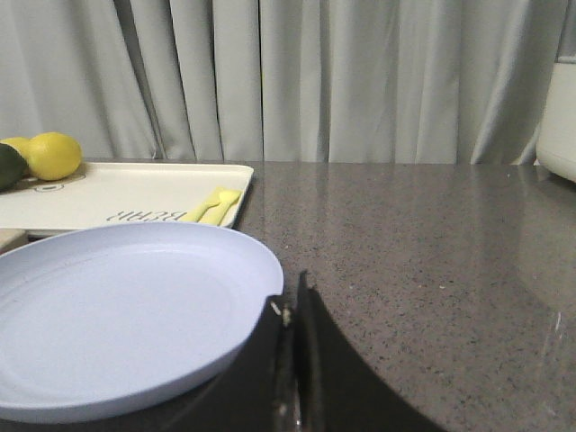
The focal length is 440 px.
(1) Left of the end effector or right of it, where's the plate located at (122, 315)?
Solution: left
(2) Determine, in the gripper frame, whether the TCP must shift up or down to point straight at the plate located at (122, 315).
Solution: down
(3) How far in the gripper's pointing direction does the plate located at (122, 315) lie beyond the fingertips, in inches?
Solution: 6.6 inches
